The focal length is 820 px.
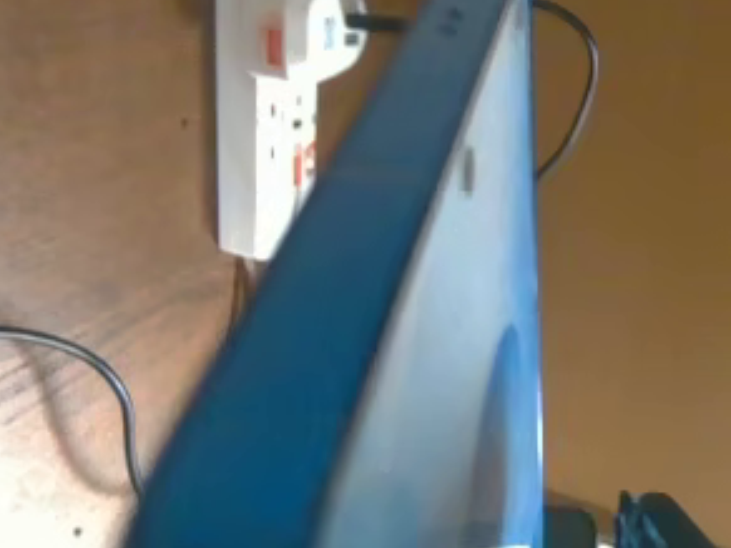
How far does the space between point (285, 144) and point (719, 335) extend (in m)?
0.484

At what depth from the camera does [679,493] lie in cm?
80.7

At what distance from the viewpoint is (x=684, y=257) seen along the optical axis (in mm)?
722

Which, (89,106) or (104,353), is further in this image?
(104,353)

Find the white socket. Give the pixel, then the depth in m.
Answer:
(270,66), 0.395 m

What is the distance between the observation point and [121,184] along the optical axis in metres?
0.391

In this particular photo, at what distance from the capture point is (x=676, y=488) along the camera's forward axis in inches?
31.77

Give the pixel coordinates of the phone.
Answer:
(393,292)

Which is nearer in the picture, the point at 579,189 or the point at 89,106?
the point at 89,106

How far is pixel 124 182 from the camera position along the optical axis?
1.289ft

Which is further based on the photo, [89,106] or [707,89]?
[707,89]

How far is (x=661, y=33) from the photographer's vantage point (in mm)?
676

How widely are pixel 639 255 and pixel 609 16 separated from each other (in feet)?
0.732

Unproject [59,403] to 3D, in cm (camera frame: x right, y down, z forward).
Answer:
(-12.9, 5.6, 39.1)

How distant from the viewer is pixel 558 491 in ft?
2.901

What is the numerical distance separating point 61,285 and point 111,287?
0.029 m

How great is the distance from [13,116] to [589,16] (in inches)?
20.73

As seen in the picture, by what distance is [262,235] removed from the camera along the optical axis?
0.458 m

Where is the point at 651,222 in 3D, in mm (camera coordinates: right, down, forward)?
(267, -48, 729)
